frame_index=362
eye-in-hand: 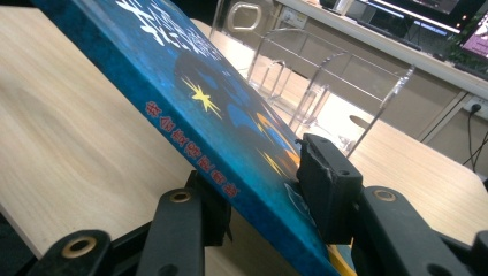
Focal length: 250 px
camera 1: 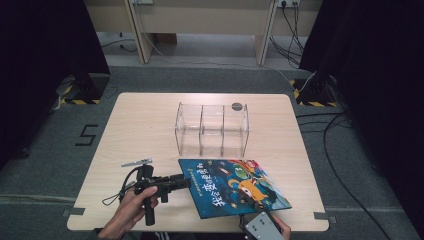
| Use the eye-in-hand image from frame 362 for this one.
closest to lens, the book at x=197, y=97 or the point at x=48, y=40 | The book at x=197, y=97. |
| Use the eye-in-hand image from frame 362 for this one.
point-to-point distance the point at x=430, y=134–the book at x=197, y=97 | 177.1 centimeters. |
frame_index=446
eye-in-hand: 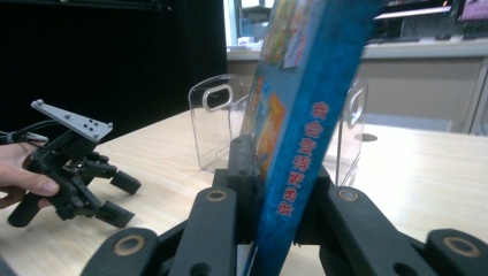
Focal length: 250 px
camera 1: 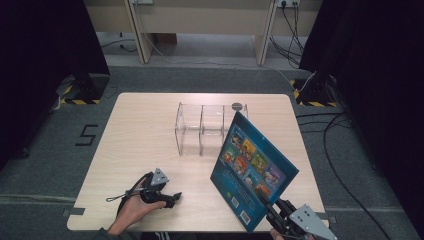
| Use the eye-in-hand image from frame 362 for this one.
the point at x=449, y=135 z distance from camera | 141.9 centimeters. |
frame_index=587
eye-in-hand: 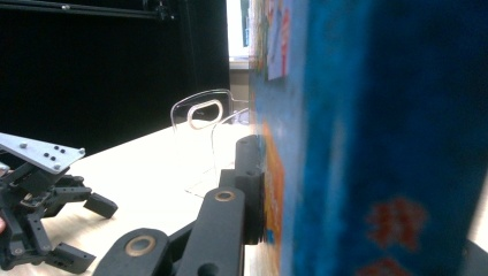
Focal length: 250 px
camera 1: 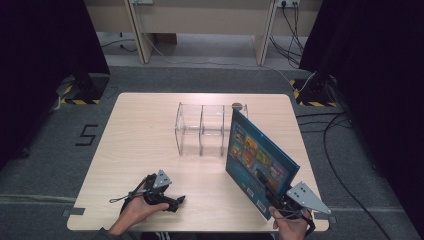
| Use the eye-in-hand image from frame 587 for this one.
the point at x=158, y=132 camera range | 71.2 centimeters. |
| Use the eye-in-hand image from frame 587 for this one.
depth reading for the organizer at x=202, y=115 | 41.4 centimeters. |
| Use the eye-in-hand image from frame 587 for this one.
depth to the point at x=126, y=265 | 5.6 centimeters. |
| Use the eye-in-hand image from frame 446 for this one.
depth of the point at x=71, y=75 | 117.4 centimeters. |
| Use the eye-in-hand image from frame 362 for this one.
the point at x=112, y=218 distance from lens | 18.9 centimeters. |
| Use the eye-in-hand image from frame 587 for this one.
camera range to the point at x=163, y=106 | 161.8 centimeters. |
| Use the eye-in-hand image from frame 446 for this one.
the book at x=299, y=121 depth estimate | 5.4 centimeters. |
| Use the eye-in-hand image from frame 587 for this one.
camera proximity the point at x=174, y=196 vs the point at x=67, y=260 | The point at x=67, y=260. |
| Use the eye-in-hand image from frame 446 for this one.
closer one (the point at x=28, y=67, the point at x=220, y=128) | The point at x=220, y=128. |
